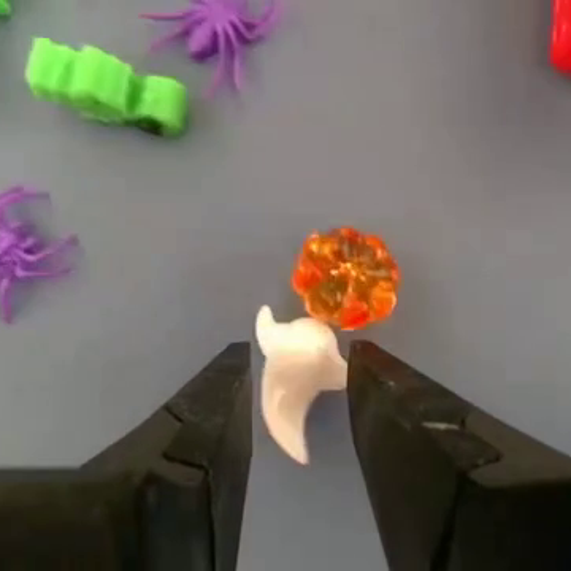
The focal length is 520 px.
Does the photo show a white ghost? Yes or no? yes
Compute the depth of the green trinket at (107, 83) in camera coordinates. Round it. 0.11 m
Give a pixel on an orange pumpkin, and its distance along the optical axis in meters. (346, 275), 0.11 m
